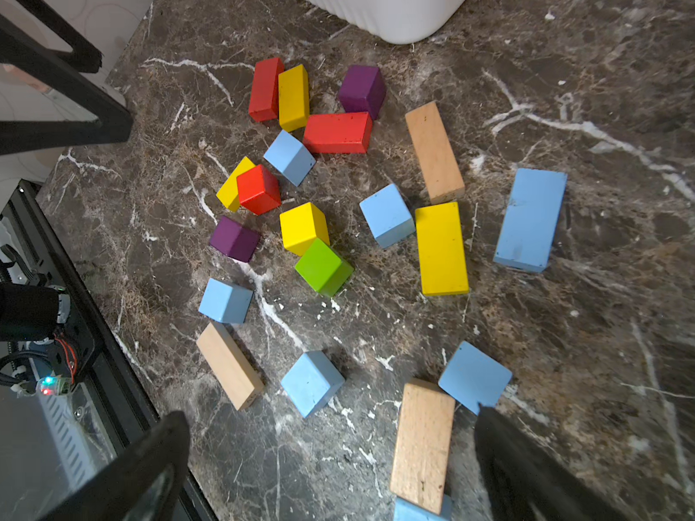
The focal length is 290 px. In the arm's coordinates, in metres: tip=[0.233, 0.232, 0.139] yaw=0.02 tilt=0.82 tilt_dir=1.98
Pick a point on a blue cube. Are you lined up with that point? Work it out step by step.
Blue cube: pixel (312, 384)
Going straight down, the gripper lands at: (401, 383)
Error right in the image ≈ -0.056 m
Error up in the image ≈ -0.001 m
Image right, in the arm's axes = (cos(yaw), sin(yaw)) = (cos(0.02), sin(0.02)) = (1.000, 0.020)
Image up, in the arm's axes = (-sin(yaw), cos(yaw)) = (-0.020, 1.000)
Move = error right × image right + error up × image up = -0.056 × (1.000, 0.020) + (-0.001) × (-0.020, 1.000) = (-0.056, -0.002) m
New position = tip + move = (0.233, 0.232) + (-0.056, -0.002) = (0.177, 0.230) m
Length of the move = √((-0.056)² + (-0.002)²) = 0.056 m
Lined up (within 0.02 m)? 0.056 ≥ 0.02, so no
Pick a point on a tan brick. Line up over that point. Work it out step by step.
Tan brick: pixel (422, 446)
Going straight down, the gripper lands at: (401, 383)
Error right in the image ≈ 0.015 m
Error up in the image ≈ -0.029 m
Image right, in the arm's axes = (cos(yaw), sin(yaw)) = (cos(0.02), sin(0.02)) = (1.000, 0.020)
Image up, in the arm's axes = (-sin(yaw), cos(yaw)) = (-0.020, 1.000)
Move = error right × image right + error up × image up = 0.015 × (1.000, 0.020) + (-0.029) × (-0.020, 1.000) = (0.016, -0.029) m
New position = tip + move = (0.233, 0.232) + (0.016, -0.029) = (0.249, 0.203) m
Length of the move = √(0.016² + (-0.029)²) = 0.033 m
Already lined up (within 0.02 m)? 0.033 ≥ 0.02, so no
